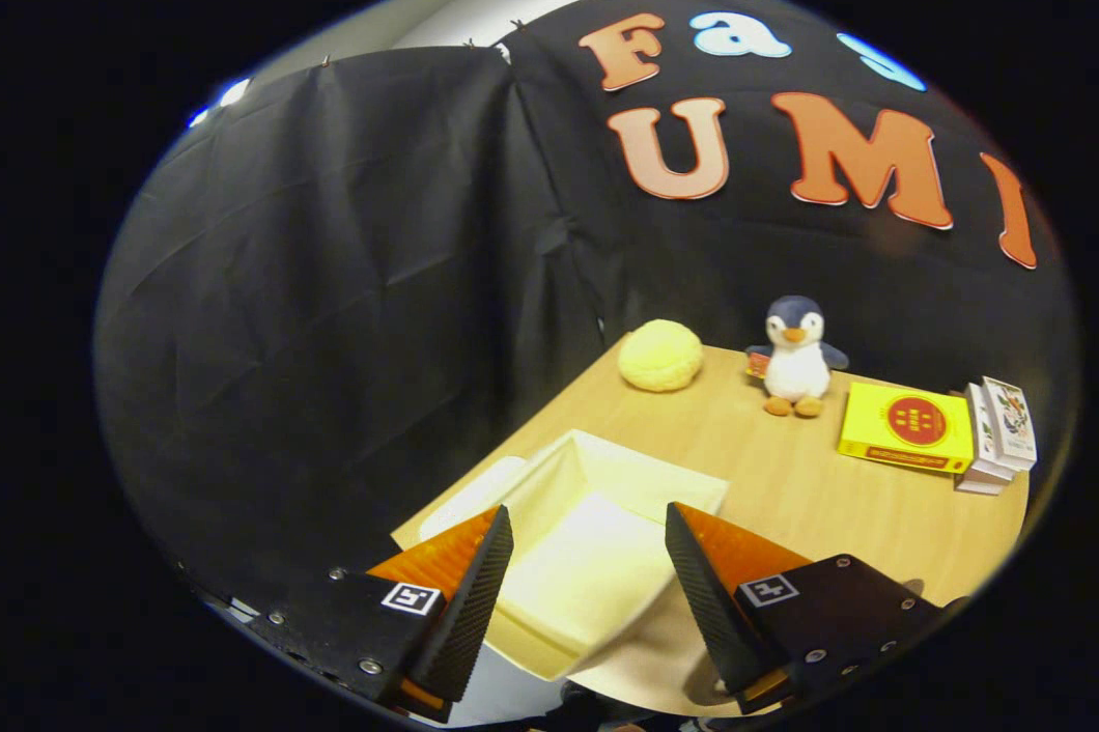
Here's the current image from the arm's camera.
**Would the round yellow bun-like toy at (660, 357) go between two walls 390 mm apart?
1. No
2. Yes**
2

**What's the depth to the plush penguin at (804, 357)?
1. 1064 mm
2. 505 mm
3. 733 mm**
2

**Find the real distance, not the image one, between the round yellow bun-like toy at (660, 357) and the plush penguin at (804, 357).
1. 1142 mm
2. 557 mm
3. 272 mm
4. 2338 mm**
3

